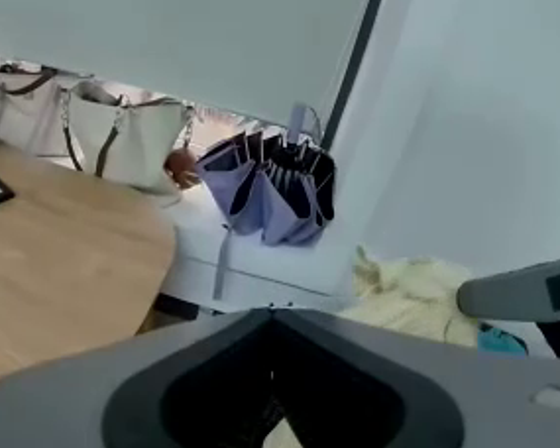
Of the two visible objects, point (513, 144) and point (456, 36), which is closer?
point (456, 36)

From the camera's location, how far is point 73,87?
57.3 cm

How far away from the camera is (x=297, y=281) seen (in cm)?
78.9

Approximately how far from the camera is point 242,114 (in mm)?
729

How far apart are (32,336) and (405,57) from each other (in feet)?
2.42

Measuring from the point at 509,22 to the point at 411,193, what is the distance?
0.42 m

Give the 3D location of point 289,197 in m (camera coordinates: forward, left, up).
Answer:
(0.627, -0.021, 0.056)

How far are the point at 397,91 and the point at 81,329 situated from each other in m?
0.65

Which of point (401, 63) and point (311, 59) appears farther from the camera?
point (311, 59)

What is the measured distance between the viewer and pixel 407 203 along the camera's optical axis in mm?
654

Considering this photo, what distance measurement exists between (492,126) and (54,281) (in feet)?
2.85

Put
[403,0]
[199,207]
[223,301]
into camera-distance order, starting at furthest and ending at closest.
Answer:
1. [223,301]
2. [199,207]
3. [403,0]

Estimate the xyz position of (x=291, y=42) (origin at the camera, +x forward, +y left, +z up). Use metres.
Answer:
(0.613, -0.030, 0.424)

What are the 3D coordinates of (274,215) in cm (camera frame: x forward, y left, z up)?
(64.0, 1.3, 1.9)

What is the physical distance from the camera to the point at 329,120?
71.0 cm

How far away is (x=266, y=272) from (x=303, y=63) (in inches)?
20.88

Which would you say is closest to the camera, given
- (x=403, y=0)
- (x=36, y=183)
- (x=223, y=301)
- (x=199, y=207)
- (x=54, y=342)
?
(x=54, y=342)

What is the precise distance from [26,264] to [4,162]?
1.195 feet

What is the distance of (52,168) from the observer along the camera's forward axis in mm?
602

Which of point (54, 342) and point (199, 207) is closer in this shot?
point (54, 342)

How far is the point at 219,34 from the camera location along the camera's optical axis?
2.010 ft

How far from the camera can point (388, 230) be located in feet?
2.29

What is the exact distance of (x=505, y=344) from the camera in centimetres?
75.0
